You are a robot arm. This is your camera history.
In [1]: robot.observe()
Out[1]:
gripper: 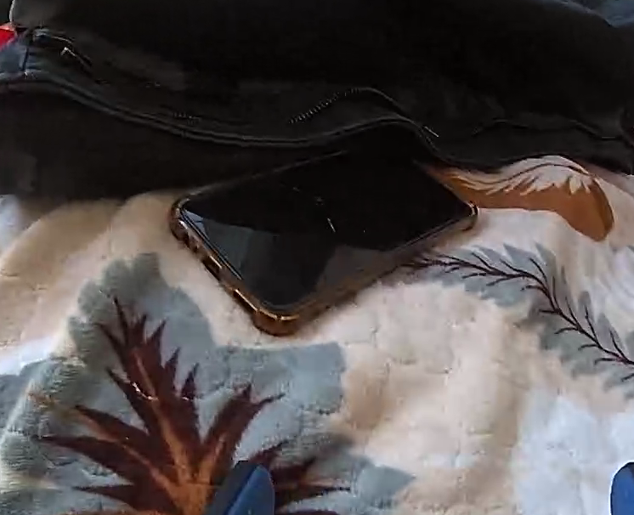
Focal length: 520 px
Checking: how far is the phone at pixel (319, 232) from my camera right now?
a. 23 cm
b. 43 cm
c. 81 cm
a.
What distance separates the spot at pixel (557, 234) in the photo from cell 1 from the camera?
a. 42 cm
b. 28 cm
b.
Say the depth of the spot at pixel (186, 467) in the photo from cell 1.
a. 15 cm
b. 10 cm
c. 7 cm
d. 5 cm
a.
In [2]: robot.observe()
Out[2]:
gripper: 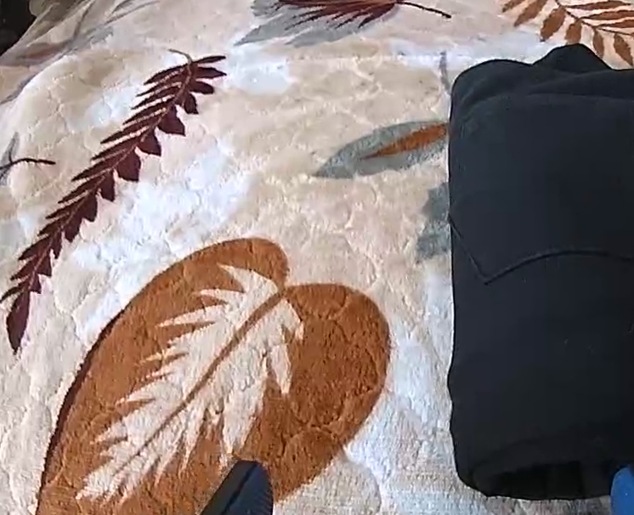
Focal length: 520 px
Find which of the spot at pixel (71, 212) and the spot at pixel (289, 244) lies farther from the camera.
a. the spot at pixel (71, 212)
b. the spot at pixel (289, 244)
a.
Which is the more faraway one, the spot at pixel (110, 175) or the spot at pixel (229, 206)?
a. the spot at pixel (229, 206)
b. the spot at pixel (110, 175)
b.
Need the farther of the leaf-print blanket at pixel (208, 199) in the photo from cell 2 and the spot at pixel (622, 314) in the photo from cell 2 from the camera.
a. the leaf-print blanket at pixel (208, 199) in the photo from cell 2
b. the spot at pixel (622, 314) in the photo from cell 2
a.
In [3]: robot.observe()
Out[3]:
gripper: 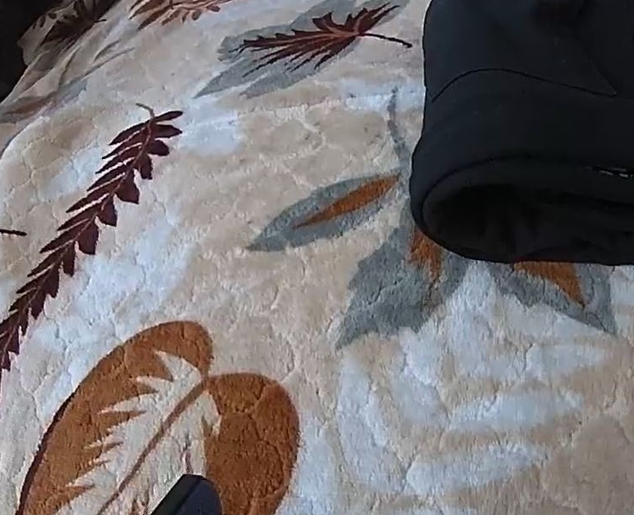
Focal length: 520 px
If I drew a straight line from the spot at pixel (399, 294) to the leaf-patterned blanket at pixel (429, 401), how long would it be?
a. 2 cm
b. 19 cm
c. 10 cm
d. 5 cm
d.
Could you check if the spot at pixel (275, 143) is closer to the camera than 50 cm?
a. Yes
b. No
a.
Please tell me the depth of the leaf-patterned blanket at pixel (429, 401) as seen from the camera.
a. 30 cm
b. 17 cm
b.
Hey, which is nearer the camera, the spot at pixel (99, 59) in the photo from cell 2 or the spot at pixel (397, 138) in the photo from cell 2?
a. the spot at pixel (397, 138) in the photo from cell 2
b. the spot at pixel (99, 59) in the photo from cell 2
a.
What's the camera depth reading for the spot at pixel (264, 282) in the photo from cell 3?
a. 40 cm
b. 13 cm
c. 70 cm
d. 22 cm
d.
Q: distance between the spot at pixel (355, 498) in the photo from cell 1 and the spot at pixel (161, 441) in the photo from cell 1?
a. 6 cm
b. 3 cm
a.
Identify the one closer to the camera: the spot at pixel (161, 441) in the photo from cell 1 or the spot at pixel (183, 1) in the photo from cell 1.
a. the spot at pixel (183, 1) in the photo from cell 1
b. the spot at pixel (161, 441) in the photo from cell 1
b.
